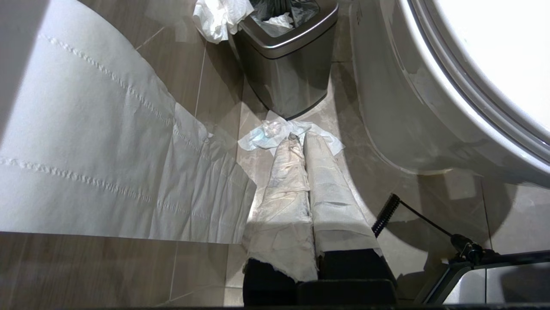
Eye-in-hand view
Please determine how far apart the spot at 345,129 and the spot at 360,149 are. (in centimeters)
7.3
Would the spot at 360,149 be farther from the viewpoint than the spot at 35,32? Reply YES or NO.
YES
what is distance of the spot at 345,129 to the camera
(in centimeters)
80.2
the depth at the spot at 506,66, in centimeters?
27.7
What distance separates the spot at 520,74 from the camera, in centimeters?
27.5
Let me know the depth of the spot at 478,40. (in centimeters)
28.5
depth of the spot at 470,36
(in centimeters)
28.6
